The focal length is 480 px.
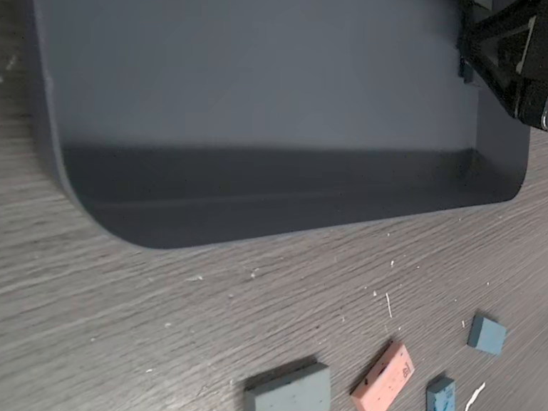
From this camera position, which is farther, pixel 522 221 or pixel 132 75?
pixel 522 221

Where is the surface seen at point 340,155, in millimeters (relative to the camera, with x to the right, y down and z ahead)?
(36, -24, 258)

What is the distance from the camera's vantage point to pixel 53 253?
19.2 centimetres

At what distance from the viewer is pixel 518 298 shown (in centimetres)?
40.4

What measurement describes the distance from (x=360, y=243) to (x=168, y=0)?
0.138 meters

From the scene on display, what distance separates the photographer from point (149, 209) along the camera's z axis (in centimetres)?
20.6

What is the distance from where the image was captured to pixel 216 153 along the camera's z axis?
0.219 meters

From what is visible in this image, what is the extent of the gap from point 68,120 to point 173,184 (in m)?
0.037

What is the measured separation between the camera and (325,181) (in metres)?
0.253

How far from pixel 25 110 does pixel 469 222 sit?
0.269 m

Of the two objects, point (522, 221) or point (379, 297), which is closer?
point (379, 297)

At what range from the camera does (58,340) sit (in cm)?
19.4

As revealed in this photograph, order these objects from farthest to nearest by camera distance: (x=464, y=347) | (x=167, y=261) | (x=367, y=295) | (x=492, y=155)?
(x=464, y=347) > (x=492, y=155) > (x=367, y=295) > (x=167, y=261)

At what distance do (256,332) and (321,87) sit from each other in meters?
0.115

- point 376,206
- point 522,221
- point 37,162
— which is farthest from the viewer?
point 522,221

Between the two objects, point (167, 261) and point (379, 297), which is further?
point (379, 297)

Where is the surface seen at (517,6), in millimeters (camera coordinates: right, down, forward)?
(128, -102, 244)

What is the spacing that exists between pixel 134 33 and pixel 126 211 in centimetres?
5.8

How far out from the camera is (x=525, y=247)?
1.323 ft

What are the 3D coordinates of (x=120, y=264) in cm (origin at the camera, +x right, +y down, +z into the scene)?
(-5.1, 2.2, 20.4)

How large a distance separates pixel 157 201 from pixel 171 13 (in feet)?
0.210

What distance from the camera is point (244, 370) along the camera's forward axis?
0.775ft

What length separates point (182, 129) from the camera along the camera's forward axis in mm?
211
